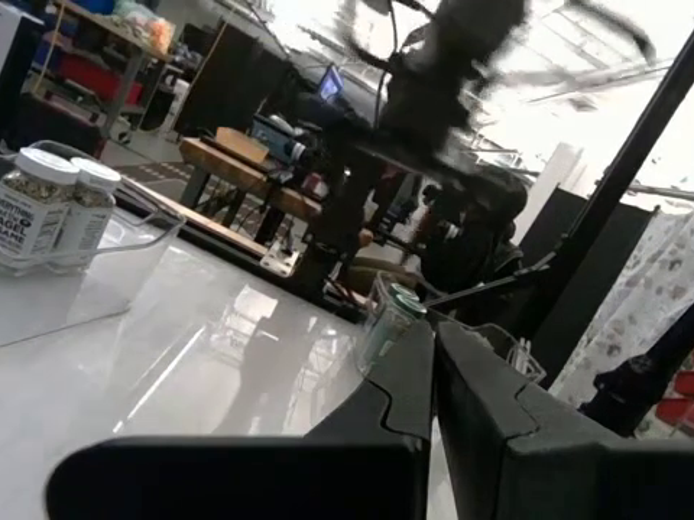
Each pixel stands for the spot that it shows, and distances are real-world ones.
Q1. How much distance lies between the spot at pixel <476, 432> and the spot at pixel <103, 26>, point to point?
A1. approx 462.0 centimeters

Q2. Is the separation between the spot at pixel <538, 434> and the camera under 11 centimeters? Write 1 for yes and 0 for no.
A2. 1

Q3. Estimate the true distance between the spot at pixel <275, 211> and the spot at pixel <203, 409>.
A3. Straight line: 150.4 centimeters.

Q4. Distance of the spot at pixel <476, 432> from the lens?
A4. Looks like 6.8 centimeters.

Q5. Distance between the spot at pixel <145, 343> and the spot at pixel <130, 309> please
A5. They're about 6.1 centimeters apart.

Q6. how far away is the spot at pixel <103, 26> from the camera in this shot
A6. About 384.7 centimeters.

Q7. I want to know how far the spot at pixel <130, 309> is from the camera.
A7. 50.6 centimeters, roughly.

